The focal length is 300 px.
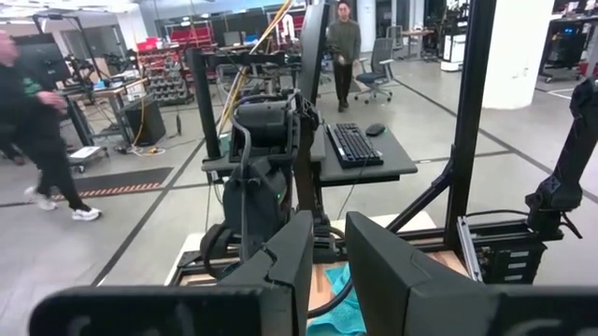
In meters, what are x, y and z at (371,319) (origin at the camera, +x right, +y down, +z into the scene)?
(0.018, 0.038, 0.077)

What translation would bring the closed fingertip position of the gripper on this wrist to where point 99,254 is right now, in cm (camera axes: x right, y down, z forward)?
(-148.3, 58.5, 207.3)

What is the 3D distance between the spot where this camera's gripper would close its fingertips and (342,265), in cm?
81.1

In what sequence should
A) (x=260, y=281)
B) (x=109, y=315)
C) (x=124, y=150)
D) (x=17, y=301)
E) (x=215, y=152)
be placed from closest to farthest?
(x=109, y=315) → (x=260, y=281) → (x=215, y=152) → (x=17, y=301) → (x=124, y=150)

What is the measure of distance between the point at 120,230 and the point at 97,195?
0.84 m

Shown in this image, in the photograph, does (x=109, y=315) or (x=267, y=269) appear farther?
(x=267, y=269)

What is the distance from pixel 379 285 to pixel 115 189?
3570 millimetres

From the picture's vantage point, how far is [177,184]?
306.4 centimetres

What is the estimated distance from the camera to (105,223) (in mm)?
2543

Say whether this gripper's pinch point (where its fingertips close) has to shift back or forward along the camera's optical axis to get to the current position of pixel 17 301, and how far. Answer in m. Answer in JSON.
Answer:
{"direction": "forward", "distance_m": 1.745}

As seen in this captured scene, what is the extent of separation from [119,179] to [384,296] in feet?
12.49

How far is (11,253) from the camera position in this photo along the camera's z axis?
2.28 meters

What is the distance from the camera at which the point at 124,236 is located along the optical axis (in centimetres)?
235.5

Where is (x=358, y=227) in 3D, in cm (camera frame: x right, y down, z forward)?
(1.7, 1.6, 8.9)

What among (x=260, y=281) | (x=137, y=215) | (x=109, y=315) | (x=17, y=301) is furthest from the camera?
(x=137, y=215)

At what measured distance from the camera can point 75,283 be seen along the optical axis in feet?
6.37

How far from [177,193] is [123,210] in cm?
47.7

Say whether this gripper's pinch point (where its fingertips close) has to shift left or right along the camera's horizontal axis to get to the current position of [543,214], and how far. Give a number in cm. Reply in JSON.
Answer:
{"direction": "right", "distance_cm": 61.1}

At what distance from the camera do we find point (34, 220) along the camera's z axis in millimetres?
2690

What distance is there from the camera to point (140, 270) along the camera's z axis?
2005 millimetres

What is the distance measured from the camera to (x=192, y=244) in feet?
3.10

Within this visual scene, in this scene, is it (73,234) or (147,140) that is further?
(147,140)

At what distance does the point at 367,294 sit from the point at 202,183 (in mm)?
3127

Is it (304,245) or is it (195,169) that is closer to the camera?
(304,245)

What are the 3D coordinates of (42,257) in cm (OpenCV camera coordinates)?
(-192.1, 63.5, 221.8)

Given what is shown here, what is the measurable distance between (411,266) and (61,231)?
3.21 m

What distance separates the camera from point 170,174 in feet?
10.80
